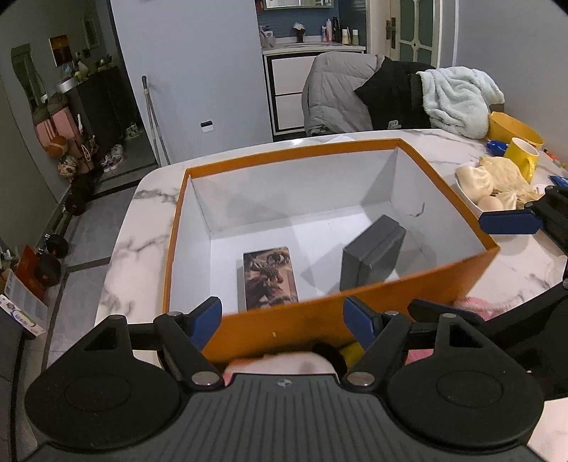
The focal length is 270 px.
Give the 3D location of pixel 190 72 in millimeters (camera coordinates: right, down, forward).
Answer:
(-620, -1095, 1415)

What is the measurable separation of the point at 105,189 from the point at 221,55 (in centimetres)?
151.2

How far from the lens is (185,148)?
1807 mm

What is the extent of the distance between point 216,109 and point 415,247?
1.747m

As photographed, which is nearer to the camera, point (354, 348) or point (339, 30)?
point (354, 348)

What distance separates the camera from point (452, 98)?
0.570 metres

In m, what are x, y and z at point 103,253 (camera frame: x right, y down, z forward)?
(-1.152, 0.090, 1.406)

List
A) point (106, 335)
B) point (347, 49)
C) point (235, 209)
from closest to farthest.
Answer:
point (106, 335), point (235, 209), point (347, 49)

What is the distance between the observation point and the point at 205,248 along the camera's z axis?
1.072 feet

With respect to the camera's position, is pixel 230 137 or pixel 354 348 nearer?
pixel 354 348

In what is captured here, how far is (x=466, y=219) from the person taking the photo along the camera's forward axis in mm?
220

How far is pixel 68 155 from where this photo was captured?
1.793 metres

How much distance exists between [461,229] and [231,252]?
282 mm

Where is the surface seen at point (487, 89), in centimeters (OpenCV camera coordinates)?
(60.9, -44.9, 52.4)

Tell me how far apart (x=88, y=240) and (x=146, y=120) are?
93.8 cm

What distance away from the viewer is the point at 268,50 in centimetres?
149.4

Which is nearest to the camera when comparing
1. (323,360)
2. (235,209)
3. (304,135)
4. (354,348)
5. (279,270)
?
(323,360)

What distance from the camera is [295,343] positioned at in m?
0.206

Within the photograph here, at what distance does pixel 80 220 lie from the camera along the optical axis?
168.6cm

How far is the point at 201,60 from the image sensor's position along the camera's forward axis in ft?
4.531

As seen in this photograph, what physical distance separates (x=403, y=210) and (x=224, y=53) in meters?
1.650

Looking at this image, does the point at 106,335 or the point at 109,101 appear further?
the point at 109,101

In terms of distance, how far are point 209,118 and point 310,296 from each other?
5.811ft
